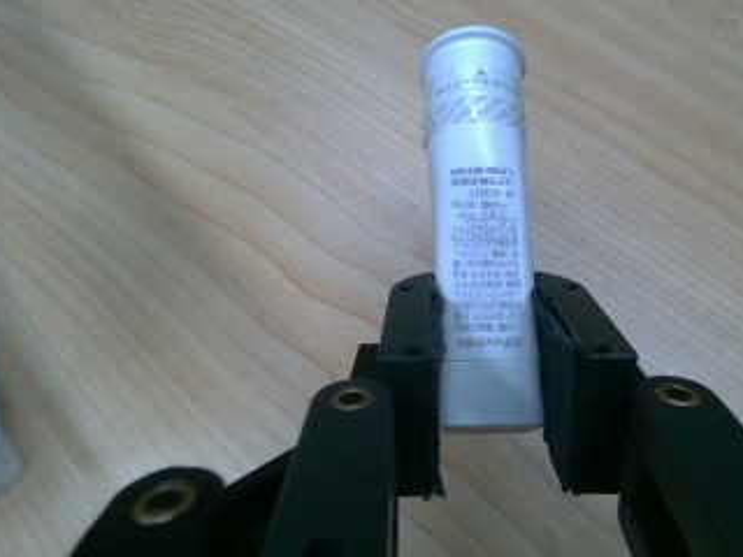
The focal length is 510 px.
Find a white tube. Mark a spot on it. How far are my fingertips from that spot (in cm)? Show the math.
Where the fingertips would meet: at (480, 307), depth ~ 11.2 cm
White tube: at (472, 63), depth ~ 9.1 cm
Ahead = object depth - fingertip depth = 9.1 - 11.2 = -2.1 cm
Right of the fingertips ~ -0.3 cm
Down from the fingertips ~ -4.5 cm
Straight-line distance = sqrt(ahead**2 + right**2 + down**2) = sqrt((-2.1)**2 + (-0.3)**2 + (-4.5)**2) = 5.0 cm
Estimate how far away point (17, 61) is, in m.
0.196
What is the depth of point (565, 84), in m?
0.186
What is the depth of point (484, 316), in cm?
8.4
